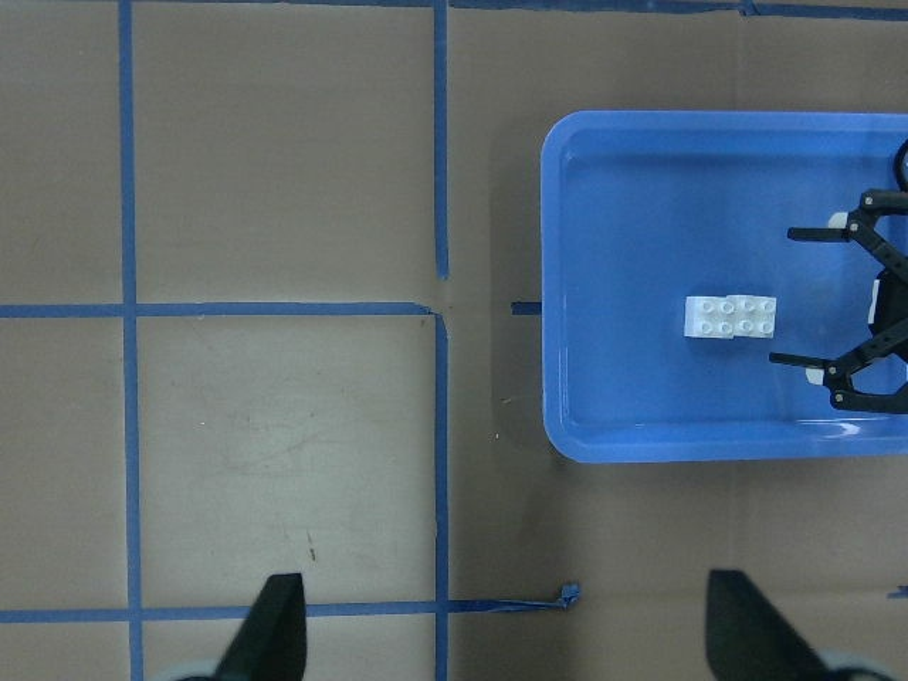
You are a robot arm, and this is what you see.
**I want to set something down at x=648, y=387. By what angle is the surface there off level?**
1 degree.

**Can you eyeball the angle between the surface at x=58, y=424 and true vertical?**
90 degrees.

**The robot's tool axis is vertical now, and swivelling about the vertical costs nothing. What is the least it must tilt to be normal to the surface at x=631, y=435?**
69 degrees.

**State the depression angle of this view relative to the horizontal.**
87 degrees.

